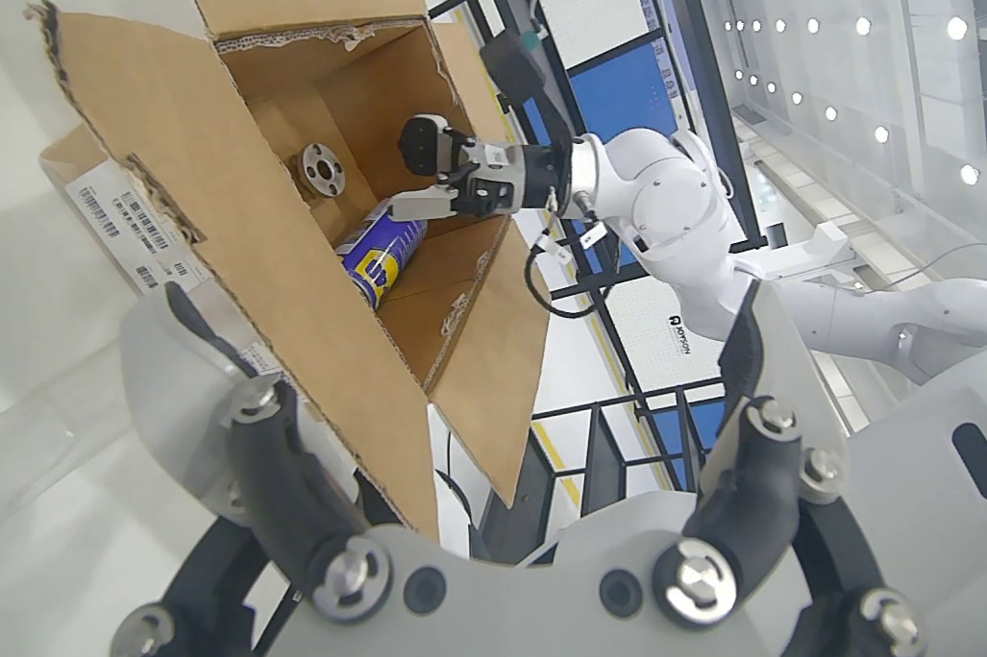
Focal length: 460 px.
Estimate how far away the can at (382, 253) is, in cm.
43.1
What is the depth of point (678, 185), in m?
0.393
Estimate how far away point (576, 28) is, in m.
2.888
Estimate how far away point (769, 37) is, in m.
5.599
